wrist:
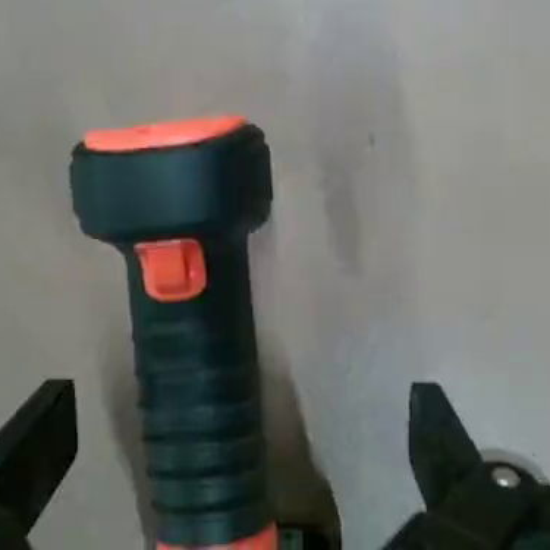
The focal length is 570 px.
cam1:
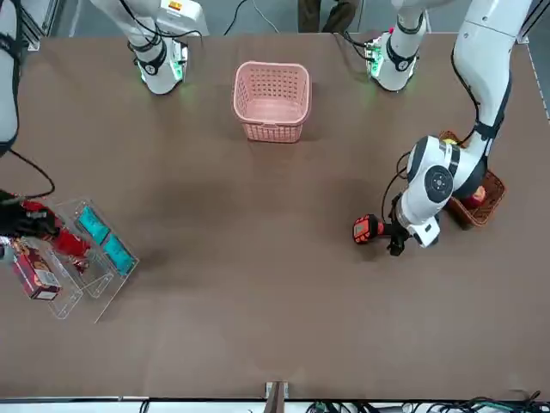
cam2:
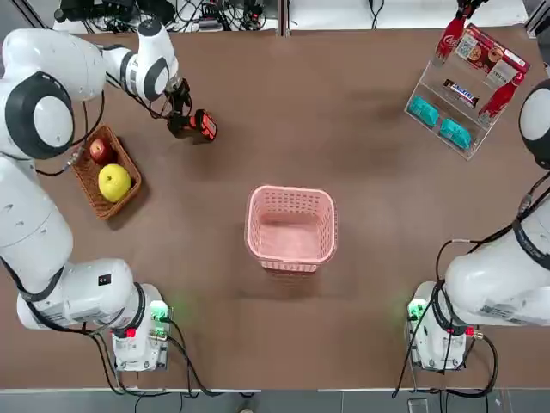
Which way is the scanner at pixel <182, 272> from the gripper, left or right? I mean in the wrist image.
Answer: Left
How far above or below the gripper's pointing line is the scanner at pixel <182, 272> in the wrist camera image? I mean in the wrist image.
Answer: Up 39 millimetres
